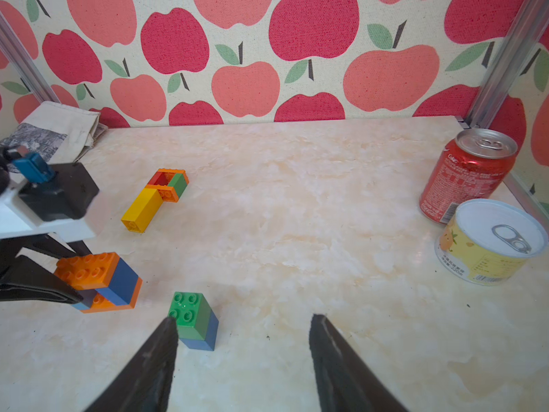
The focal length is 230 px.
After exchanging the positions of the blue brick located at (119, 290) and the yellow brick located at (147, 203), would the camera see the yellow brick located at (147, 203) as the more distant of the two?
No.

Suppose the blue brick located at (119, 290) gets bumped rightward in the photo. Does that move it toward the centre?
Yes.

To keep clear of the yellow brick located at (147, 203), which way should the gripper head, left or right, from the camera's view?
Right.

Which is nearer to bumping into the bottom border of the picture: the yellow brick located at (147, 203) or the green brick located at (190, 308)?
The green brick.

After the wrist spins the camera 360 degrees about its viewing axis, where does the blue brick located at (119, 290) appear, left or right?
Left.

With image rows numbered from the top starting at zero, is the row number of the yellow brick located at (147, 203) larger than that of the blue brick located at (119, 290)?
No.

